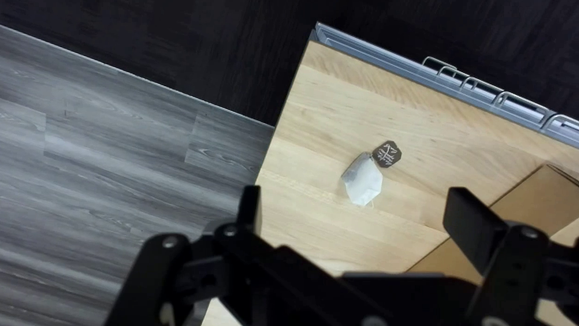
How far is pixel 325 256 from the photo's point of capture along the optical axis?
45.0 cm

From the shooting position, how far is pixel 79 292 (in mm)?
1677

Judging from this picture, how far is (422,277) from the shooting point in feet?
0.318

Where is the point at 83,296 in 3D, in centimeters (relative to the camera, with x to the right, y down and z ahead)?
(-101.6, 66.0, 168.7)

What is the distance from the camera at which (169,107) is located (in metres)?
1.265

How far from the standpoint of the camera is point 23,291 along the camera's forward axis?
1694 millimetres

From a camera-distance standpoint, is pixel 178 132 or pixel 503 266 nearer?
pixel 503 266

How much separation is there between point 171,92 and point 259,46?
1.203 feet

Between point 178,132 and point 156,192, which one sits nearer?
point 178,132

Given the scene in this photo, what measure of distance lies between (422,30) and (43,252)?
1.845 meters

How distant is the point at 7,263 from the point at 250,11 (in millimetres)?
1630

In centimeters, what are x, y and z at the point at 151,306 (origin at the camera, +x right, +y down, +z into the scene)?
(-3.3, 3.4, 8.1)

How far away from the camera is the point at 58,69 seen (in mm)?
1226

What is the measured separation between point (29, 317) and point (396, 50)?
2.158 m

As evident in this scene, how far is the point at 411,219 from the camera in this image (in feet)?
1.378

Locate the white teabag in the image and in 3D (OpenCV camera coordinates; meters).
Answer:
(363, 181), at (0.078, 0.019, 0.359)

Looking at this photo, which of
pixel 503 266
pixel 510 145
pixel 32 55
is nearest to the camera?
pixel 503 266

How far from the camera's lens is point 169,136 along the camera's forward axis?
1315 mm
